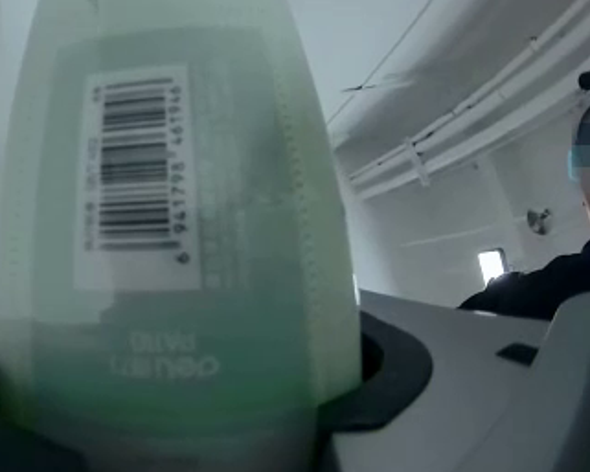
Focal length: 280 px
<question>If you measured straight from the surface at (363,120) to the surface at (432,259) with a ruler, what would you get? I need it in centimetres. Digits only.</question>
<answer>145.6</answer>
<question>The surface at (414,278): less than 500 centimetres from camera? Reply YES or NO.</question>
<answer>YES</answer>
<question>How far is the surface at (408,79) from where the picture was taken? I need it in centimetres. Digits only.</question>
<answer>170.2</answer>
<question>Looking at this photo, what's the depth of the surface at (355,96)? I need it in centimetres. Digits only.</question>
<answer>164.5</answer>
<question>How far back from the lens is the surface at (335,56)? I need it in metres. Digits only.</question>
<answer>1.105</answer>
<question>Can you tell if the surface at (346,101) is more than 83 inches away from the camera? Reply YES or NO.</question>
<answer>NO</answer>
